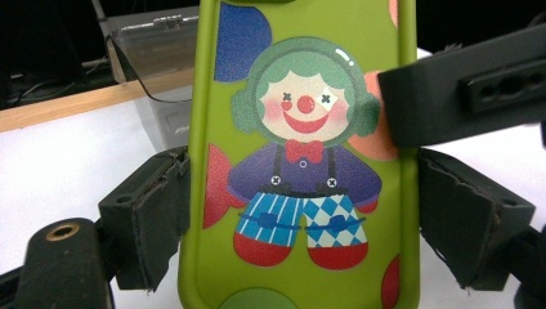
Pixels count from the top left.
Quick one: depth of the phone case at <303, 160>?
(A) 12.6cm (B) 3.6cm (C) 5.4cm (D) 8.3cm
(D)
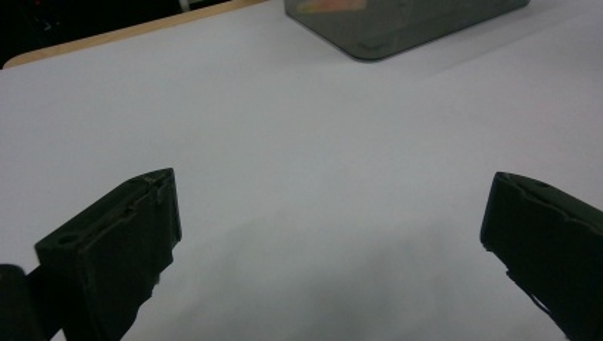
Quick one: depth of the bin at <397, 27>?
(A) 29.5cm (B) 14.1cm
(A)
